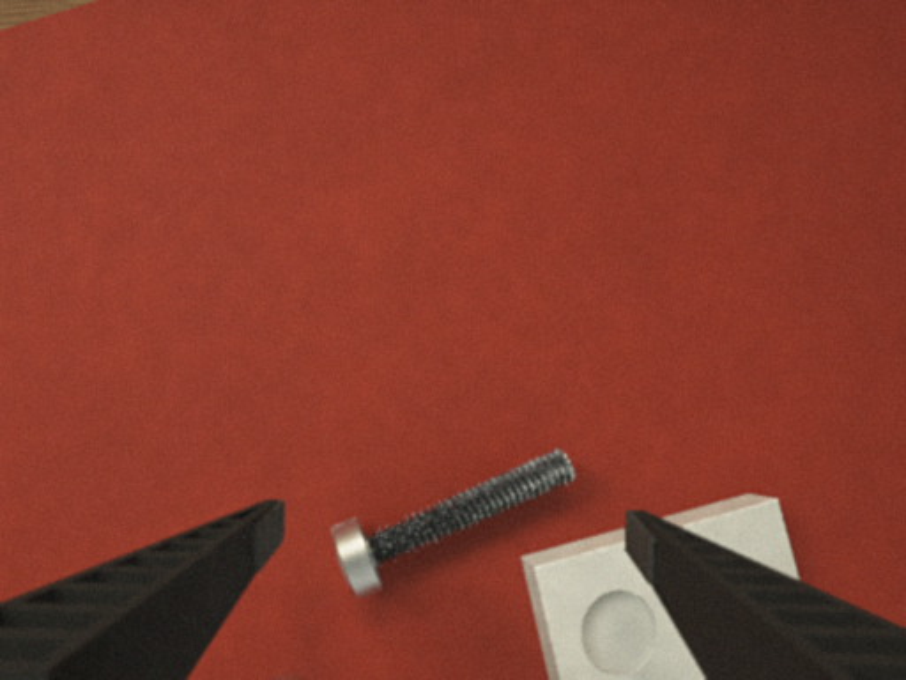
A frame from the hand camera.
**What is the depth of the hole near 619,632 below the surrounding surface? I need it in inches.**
0.2

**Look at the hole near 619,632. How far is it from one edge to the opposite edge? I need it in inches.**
1.0

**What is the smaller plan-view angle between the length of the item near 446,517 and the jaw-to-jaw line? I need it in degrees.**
24

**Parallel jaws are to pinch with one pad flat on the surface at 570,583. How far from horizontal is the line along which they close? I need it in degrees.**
90

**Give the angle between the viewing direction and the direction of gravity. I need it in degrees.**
12

